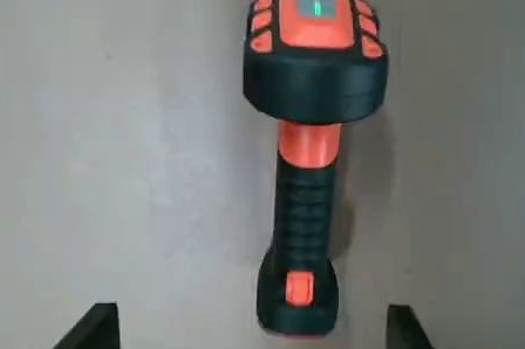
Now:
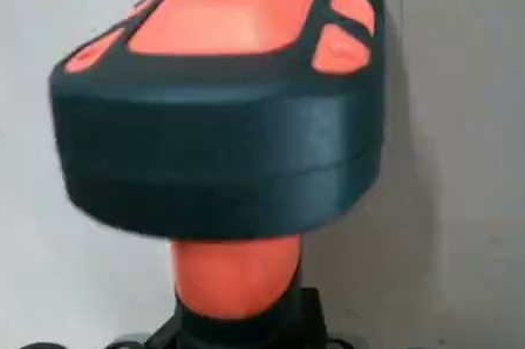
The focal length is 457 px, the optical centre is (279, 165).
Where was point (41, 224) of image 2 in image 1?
[160, 170]
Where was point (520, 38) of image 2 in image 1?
[450, 77]
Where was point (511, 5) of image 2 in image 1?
[446, 60]
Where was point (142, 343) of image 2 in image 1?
on the gripper
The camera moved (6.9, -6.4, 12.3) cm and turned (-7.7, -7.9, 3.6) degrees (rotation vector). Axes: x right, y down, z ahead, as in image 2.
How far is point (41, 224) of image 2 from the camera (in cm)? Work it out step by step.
Same point in image 1: (160, 170)
Lens distortion: small
With the camera's turn undone = (160, 170) rotated by (7.7, 7.9, -3.6) degrees = (223, 114)
Disparity in x = 223 - 41 = 182 px
Pixels from centre = 223 - 279 = -56 px
Depth = (focal length * move right - pixels from centre * move ahead) / disparity = (457 * 6.9 - (-56) * 12.3) / 182 = (3153.3 - (-688.8)) / 182 = 3842.1 / 182 = 21.1 cm
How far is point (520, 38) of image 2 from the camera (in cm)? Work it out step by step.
Same point in image 1: (450, 77)
Lens distortion: small
With the camera's turn undone = (450, 77) rotated by (7.7, 7.9, -3.6) degrees = (526, -11)
Disparity in y = -11 - 38 = -49 px
Pixels from centre = -11 - 165 = -176 px
Depth = (focal length * move down - pixels from centre * move ahead) / disparity = (457 * (-6.4) - (-176) * 12.3) / (-49) = (-2924.8 - (-2164.8)) / (-49) = -760 / (-49) = 15.5 cm
